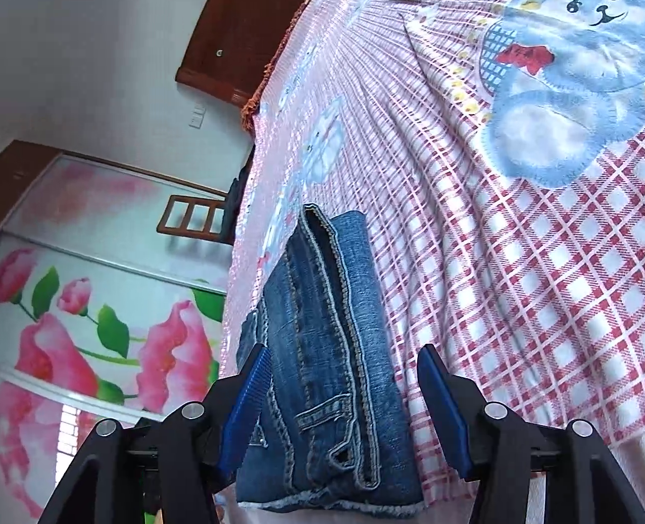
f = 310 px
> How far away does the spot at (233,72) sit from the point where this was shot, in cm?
approximately 154.1 cm
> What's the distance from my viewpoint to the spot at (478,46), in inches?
approximately 6.0 in
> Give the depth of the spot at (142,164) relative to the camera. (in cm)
approximately 200.7 cm
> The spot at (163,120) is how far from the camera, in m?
approximately 1.787 m
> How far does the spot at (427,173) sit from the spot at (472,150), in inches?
approximately 1.4 in
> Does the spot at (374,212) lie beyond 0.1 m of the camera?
yes
